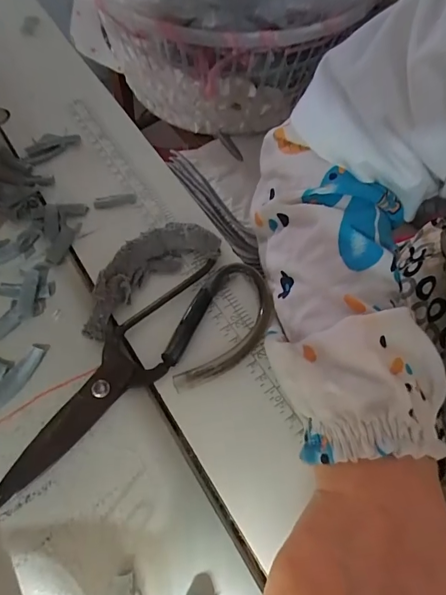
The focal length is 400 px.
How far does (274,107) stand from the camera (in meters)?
0.672

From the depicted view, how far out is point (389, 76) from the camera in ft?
0.688

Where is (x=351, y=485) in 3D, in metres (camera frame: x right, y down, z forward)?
(0.061, 0.090, 0.190)

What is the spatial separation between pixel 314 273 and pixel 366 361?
6.2 cm

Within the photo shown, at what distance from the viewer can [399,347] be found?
207 mm

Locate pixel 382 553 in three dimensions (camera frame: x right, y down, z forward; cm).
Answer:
(6.7, 10.7, 16.7)

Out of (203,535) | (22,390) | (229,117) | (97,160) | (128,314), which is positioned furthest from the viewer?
(229,117)

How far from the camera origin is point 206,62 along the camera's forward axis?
584mm

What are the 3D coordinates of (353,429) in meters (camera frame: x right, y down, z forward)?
(0.065, 0.066, 0.199)

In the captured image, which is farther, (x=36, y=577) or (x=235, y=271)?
(x=235, y=271)

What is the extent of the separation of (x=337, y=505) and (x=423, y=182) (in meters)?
0.189

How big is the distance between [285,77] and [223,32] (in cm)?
14.0

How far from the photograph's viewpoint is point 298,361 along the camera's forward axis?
0.698 ft

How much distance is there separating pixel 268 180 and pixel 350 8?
18.17 inches

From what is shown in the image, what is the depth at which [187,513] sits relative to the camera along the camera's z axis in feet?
0.708

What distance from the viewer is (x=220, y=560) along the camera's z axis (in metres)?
0.207

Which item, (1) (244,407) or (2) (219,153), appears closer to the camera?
(1) (244,407)

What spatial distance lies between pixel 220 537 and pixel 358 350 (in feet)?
0.405

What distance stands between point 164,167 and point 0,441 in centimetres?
57.4

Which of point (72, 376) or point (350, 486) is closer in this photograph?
point (350, 486)

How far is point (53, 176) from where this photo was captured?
313 mm

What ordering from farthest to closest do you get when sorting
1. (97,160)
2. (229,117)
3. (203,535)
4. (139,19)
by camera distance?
1. (229,117)
2. (139,19)
3. (97,160)
4. (203,535)

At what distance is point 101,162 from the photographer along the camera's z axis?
326 millimetres
